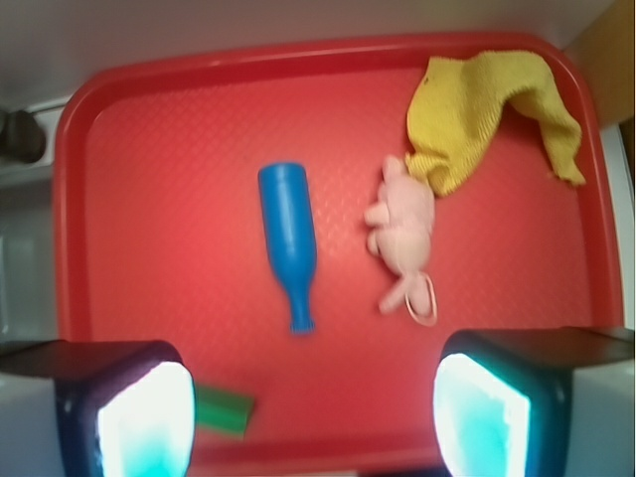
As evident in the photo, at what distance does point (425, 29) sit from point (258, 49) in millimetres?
128

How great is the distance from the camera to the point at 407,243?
22.4 cm

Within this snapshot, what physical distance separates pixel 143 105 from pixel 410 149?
216 millimetres

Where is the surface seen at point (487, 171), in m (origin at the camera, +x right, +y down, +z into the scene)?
(0.145, -0.056, 0.250)

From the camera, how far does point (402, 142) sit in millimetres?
252

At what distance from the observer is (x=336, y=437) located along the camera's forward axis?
238 millimetres

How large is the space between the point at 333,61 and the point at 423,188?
0.393 ft

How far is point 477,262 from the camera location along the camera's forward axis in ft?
0.807

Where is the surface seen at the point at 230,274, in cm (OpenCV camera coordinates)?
(-5.5, 2.4, 24.8)

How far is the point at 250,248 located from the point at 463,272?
6.39 inches

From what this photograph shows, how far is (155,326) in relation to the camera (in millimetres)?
247

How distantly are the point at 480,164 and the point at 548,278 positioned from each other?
0.341ft

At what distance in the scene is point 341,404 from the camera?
240 millimetres

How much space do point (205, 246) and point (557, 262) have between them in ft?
0.906

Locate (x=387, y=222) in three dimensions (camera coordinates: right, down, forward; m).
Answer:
(0.059, -0.015, 0.228)

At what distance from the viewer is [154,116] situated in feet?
0.844

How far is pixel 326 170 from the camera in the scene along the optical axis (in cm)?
25.2

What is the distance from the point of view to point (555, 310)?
0.798ft
